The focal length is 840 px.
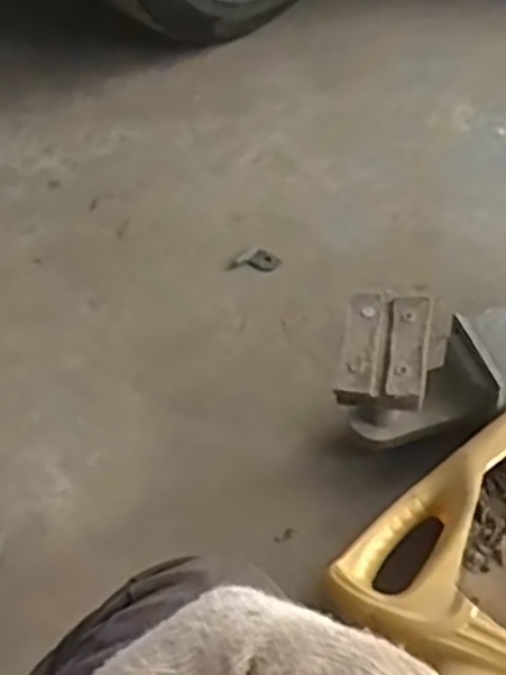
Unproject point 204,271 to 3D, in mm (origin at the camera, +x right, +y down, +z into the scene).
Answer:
(-60, -84, 1073)

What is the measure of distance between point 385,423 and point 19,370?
426 mm

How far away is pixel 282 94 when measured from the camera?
4.336 ft

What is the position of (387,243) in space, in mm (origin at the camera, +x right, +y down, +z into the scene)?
(179, -124, 1100)

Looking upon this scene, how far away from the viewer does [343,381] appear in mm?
773

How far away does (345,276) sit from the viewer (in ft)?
3.508

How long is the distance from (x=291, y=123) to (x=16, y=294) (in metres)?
0.474

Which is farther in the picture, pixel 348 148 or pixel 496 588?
pixel 348 148

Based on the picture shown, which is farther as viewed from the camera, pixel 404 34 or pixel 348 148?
pixel 404 34

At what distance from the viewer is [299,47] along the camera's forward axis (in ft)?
4.597

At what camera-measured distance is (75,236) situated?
111.0cm

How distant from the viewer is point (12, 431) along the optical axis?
0.965m

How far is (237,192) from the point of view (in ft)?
3.826

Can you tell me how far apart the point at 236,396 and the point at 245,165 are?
0.441 meters

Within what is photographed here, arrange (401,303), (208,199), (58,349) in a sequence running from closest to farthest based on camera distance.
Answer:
(401,303), (58,349), (208,199)

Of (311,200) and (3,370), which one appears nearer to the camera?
(3,370)

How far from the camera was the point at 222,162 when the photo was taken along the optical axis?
120.8 cm

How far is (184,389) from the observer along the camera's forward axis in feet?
2.986

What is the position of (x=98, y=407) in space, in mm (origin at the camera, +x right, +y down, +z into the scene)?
(-169, 77, 938)

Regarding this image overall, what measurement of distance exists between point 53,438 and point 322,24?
86.6 cm

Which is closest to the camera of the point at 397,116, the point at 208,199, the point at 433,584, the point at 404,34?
the point at 433,584

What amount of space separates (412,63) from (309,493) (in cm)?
79.6
